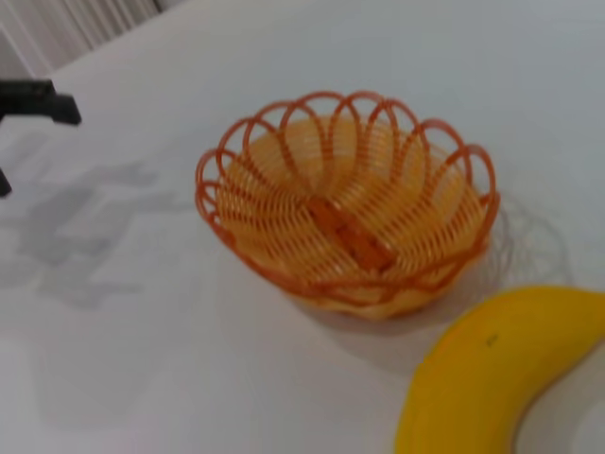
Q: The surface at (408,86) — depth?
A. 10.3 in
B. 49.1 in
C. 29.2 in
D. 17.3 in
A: D.
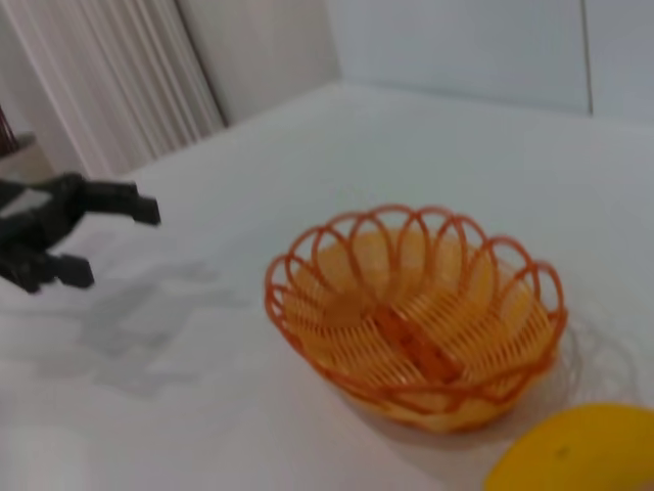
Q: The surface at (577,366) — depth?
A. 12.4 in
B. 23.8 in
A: A.
